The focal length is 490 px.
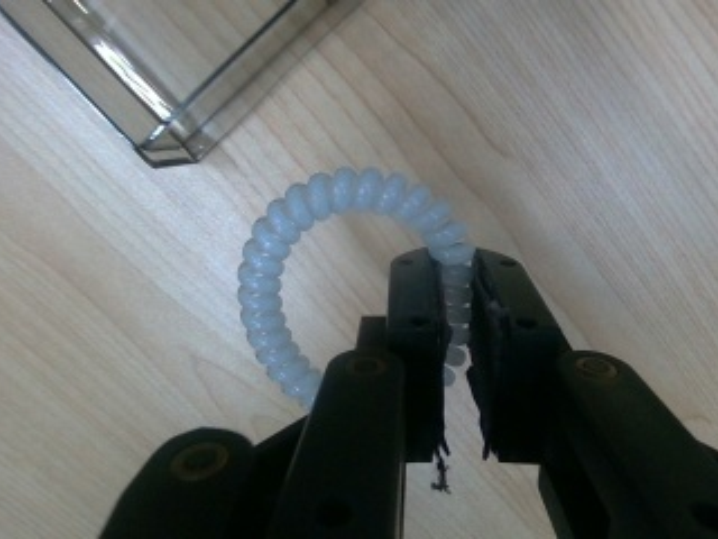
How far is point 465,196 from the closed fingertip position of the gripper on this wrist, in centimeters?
6.4

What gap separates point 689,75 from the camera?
0.154 m

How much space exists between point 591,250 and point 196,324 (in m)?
0.142

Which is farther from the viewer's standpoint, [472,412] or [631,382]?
[472,412]

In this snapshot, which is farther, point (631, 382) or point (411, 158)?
point (411, 158)

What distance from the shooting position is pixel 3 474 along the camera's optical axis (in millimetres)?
190

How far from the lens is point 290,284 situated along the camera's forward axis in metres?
0.172

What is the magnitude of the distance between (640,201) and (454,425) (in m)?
0.107

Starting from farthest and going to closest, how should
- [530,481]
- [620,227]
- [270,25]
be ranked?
[530,481] > [620,227] > [270,25]

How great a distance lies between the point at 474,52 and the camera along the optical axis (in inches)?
6.04

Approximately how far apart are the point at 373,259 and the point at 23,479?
153mm

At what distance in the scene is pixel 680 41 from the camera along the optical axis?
0.151 metres

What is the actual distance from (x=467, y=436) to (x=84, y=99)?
0.576 feet

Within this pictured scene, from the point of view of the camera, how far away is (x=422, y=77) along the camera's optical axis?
155 millimetres

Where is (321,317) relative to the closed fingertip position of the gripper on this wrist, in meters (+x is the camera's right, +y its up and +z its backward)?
(-0.032, -0.011, -0.064)

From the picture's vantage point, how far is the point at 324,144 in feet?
0.528

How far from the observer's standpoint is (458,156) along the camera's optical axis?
16.1 centimetres

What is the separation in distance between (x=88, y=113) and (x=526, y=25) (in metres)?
0.141

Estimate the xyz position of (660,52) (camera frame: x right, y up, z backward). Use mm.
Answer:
(100, 72, -152)

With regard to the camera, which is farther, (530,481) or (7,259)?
(530,481)

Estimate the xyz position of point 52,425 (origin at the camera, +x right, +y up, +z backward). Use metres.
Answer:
(-0.109, -0.056, -0.185)

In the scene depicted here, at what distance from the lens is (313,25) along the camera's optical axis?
0.498ft

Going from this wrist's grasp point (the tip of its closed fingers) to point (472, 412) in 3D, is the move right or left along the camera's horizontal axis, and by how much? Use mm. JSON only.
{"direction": "right", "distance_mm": 25}

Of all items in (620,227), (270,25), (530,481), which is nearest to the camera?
(270,25)

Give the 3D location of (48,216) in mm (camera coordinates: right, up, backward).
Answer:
(-100, 17, -167)

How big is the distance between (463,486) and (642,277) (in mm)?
107

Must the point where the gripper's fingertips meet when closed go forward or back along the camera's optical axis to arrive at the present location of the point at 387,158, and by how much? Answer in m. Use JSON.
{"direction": "forward", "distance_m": 0.051}
